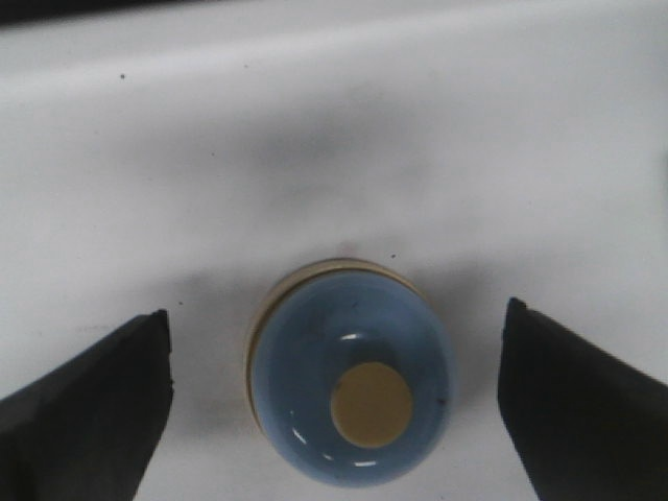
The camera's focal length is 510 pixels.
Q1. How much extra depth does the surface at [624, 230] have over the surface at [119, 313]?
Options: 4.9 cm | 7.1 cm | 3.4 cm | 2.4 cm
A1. 2.4 cm

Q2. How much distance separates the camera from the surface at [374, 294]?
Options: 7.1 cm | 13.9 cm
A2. 13.9 cm

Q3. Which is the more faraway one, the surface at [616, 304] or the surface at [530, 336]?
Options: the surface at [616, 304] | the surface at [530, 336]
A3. the surface at [616, 304]

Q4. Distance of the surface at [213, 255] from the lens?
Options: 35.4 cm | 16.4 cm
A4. 16.4 cm

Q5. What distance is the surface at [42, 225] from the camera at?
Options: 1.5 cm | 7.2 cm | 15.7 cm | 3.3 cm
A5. 15.7 cm

